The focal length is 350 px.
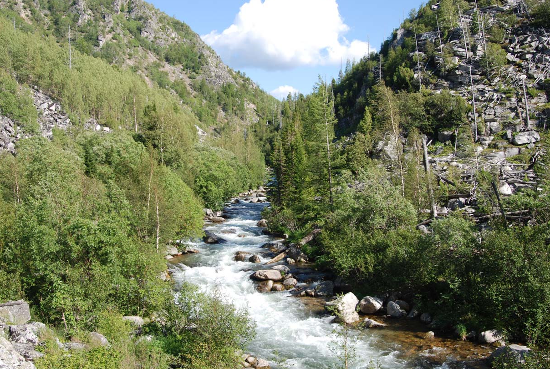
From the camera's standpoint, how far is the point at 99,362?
13.6 metres

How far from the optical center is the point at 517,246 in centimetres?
1793

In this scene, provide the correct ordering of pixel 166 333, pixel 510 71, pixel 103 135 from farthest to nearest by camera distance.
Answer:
pixel 510 71 > pixel 103 135 > pixel 166 333

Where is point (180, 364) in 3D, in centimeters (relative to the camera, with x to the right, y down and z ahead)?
(-432, 820, 1607)

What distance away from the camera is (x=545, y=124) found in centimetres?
5686

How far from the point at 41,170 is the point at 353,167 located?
3513 centimetres

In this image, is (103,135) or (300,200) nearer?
(300,200)

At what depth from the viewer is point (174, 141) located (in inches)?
2392

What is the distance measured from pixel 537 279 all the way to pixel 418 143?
106 feet

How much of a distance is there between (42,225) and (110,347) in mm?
8239

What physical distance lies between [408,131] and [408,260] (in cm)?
4416

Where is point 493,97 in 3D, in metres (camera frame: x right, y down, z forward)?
(41.47, -16.51, 66.68)

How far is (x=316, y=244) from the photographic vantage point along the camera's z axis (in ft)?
123

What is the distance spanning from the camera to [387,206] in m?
29.2

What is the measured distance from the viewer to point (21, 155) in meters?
40.9

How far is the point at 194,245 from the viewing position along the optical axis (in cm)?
4151

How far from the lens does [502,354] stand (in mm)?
13785

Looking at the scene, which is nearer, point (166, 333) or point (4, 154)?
point (166, 333)

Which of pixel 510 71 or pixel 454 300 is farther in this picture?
pixel 510 71

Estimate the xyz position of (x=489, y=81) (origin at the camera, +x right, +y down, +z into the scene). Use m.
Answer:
(43.94, -21.05, 71.86)

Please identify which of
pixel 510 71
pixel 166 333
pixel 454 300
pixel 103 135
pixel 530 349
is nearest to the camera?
pixel 530 349

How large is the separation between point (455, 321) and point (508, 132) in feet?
159

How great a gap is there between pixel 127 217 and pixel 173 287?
21.4 ft
